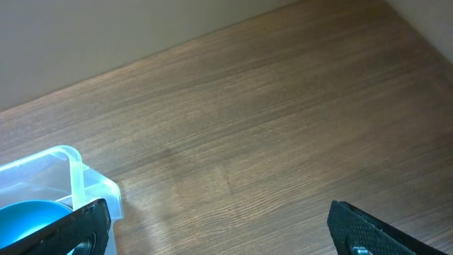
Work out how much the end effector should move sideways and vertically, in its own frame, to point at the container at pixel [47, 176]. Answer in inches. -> Left by 9.6 inches; down by 4.8 inches
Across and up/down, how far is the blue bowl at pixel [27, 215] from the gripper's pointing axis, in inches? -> Left by 11.3 inches; down by 7.2 inches
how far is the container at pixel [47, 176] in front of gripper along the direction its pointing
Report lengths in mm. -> ~183 millimeters
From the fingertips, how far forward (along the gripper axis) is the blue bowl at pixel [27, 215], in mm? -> ~174 millimeters
